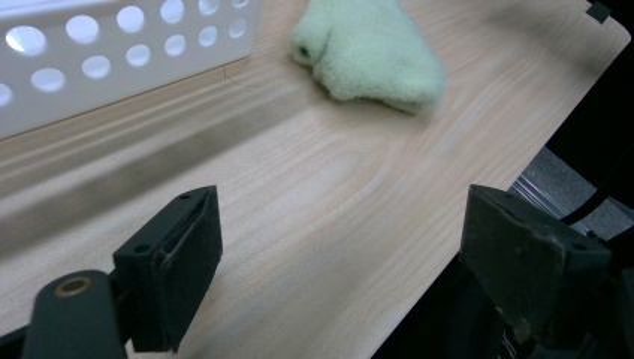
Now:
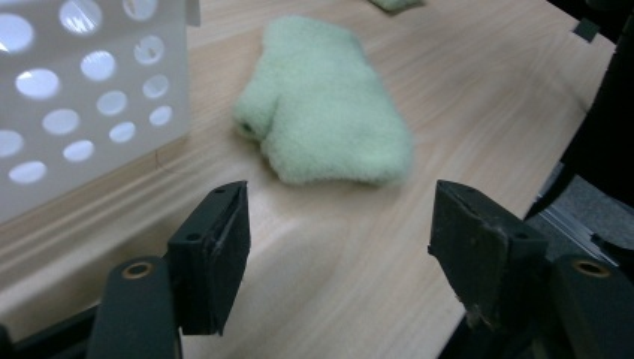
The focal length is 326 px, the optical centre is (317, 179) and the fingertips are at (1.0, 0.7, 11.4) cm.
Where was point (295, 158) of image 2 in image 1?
[349, 74]
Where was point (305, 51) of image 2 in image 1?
out of view
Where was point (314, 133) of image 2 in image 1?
[364, 56]
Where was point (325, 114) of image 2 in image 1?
[372, 43]
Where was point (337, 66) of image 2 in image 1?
[380, 9]
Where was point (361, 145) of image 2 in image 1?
[402, 72]
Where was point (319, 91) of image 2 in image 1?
[366, 26]
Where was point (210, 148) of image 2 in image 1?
[269, 69]
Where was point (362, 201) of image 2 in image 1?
[399, 124]
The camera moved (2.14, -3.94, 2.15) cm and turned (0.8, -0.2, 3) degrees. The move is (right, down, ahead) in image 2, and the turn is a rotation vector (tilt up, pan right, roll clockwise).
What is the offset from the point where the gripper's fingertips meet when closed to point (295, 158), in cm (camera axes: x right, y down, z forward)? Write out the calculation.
Same point in image 1: (349, 74)
Lens distortion: small
With the camera's turn undone = (349, 74) rotated by (-0.8, 0.2, -3) degrees = (345, 77)
Shift in y = 77 - 158 = -81 px
Pixels from centre = 77 - 179 = -102 px
Depth = (focal length × move down - pixels from centre × move ahead) / shift = (326 × (-3.94) - (-102) × 2.15) / (-81) = (-1284.44 - (-219.3)) / (-81) = -1065.14 / (-81) = 13.1 cm
Right of the camera = (x - centre x) × depth / focal length = (295 - 317) × 13.1 / 326 = -0.9 cm
Down from the camera = (y - centre y) × depth / focal length = (158 - 179) × 13.1 / 326 = -0.8 cm
From the fingertips = (right, down, depth) - fingertips = (-0.9, -0.8, 13.1) - (1.0, 0.7, 11.4) = (-1.9, -1.5, 1.7) cm
Between the fingers? no
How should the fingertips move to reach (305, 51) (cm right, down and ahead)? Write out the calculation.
Same point in image 1: out of view, so can't triangulate
Depth ≈ 17.1 cm
Right of the camera = (x - centre x) × depth / focal length = (305 - 317) × 17.1 / 326 = -0.6 cm
Down from the camera = (y - centre y) × depth / focal length = (51 - 179) × 17.1 / 326 = -6.7 cm
From the fingertips = (right, down, depth) - fingertips = (-0.6, -6.7, 17.1) - (1.0, 0.7, 11.4) = (-1.6, -7.4, 5.7) cm
Between the fingers? no
